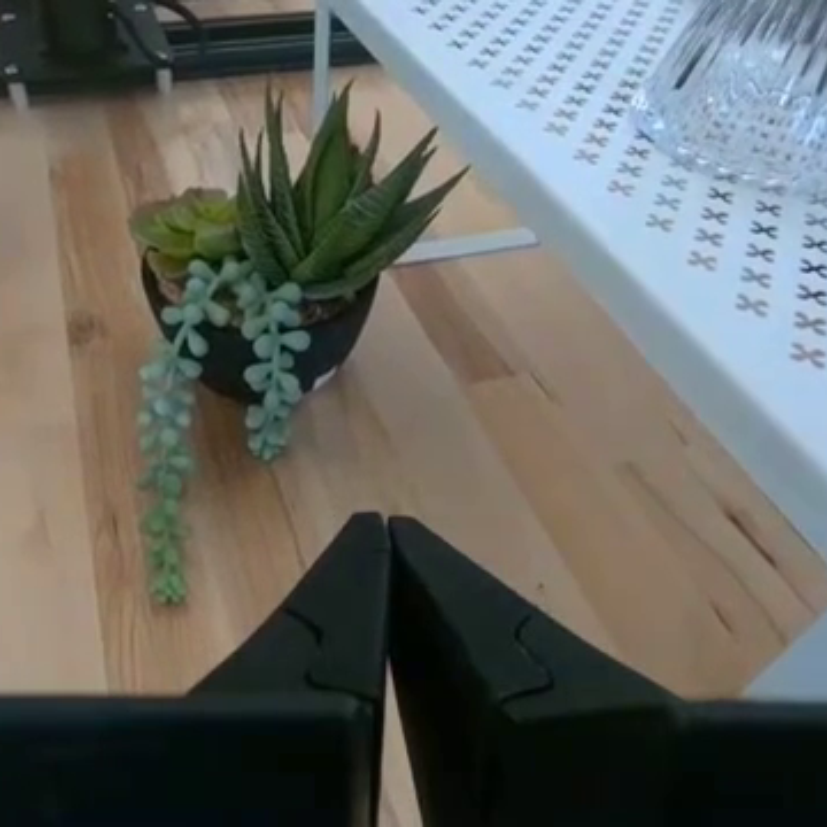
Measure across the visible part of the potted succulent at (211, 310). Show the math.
True size ~ 8.6 cm
Edges: (143, 264), (318, 383)
Size in pixels = sqrt((318 - 143)**2 + (383 - 264)**2) = 212 px
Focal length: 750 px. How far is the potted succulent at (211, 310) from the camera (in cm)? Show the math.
Distance = focal length * true size / size in pixels = 750 * 8.6 / 212 = 30.4 cm
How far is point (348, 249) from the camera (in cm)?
28.1
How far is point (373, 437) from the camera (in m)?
0.33
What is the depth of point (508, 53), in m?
0.24
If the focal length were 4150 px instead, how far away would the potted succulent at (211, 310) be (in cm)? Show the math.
Distance = focal length * true size / size in pixels = 4150 * 8.6 / 212 = 168.3 cm
